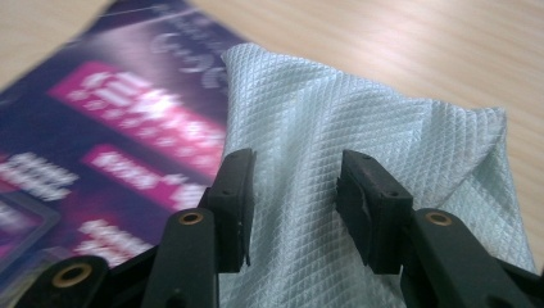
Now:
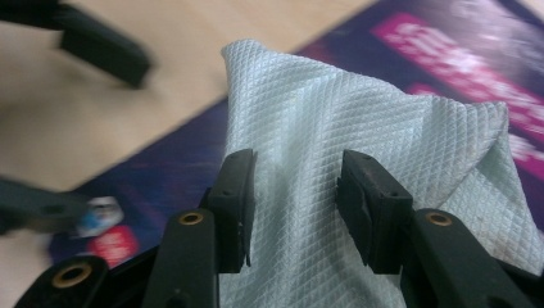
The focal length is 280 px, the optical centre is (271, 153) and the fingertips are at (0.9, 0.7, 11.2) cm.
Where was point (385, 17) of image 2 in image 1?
[69, 71]
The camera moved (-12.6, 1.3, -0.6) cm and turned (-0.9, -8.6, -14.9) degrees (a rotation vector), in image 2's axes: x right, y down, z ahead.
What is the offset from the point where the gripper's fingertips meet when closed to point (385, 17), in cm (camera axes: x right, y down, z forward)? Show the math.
Same point in image 1: (69, 71)
Lens distortion: small
Without the rotation = (69, 71) rotated by (0.9, 8.6, 14.9) degrees = (151, 33)
Parallax in x = 151 - 385 = -234 px
Pixels from centre = 151 - 271 = -120 px
Depth = (focal length · move right - pixels from centre · move ahead) / parallax = (280 · (-12.6) - (-120) · (-0.6)) / (-234) = (-3528 - 72) / (-234) = -3600 / (-234) = 15.4 cm
Right of the camera = (x - centre x) · depth / focal length = (385 - 271) · 15.4 / 280 = 6.3 cm
Down from the camera = (y - centre y) · depth / focal length = (17 - 153) · 15.4 / 280 = -7.5 cm
Offset = (right, down, depth) - fingertips = (6.3, -7.5, 15.4) - (0.9, 0.7, 11.2) = (5.4, -8.2, 4.2) cm
Would the fingertips close on that exact spot? no
